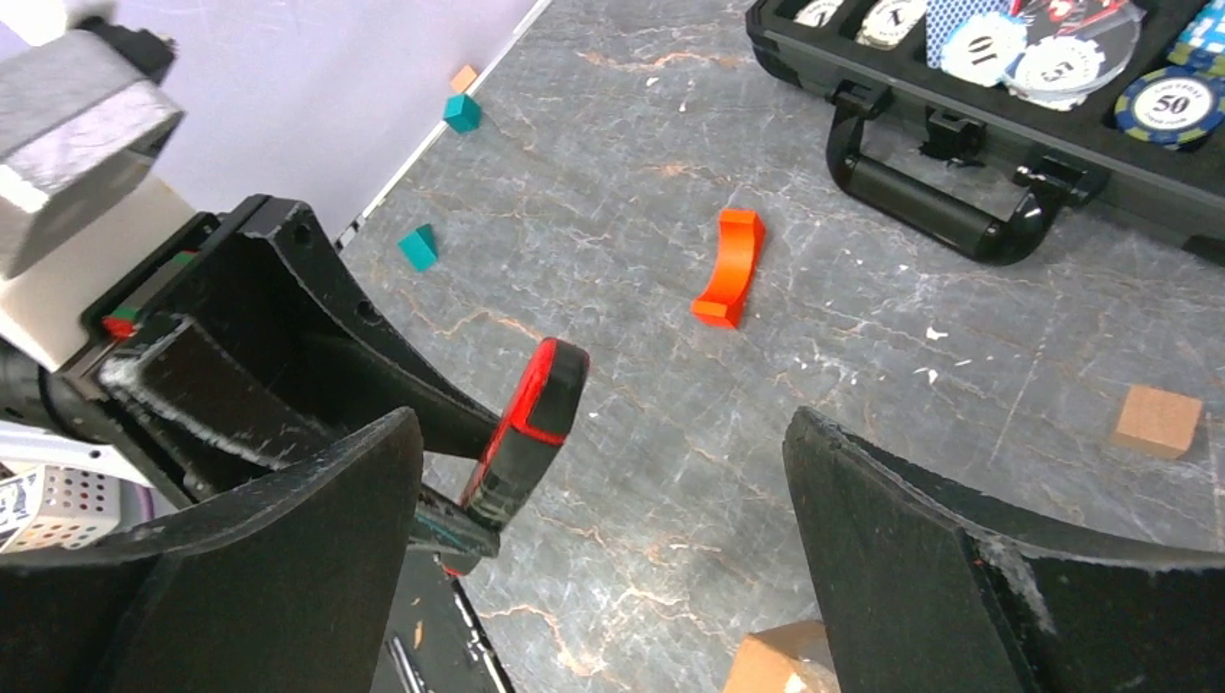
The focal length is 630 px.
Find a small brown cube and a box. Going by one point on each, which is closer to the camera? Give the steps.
Small brown cube: pixel (1159, 417), depth ~ 27.9 cm
Box: pixel (785, 663), depth ~ 23.3 cm
Compare the depths: 23.3 < 27.9
Closer: box
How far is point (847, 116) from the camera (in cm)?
38.0
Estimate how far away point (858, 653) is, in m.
0.105
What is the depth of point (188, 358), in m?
0.155
